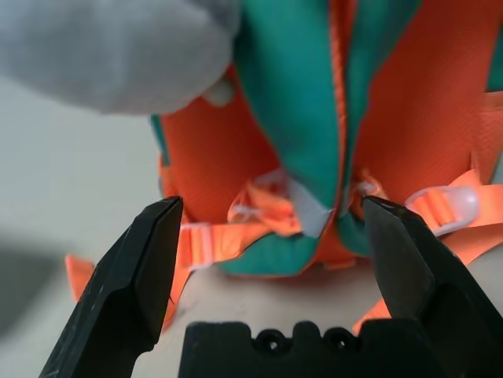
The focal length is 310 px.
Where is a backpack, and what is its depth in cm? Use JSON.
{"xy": [292, 147], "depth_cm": 14.2}
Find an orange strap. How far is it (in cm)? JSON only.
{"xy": [470, 242], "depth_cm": 23.1}
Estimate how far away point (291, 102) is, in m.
0.126
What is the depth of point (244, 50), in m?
0.123
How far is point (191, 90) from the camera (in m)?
0.123
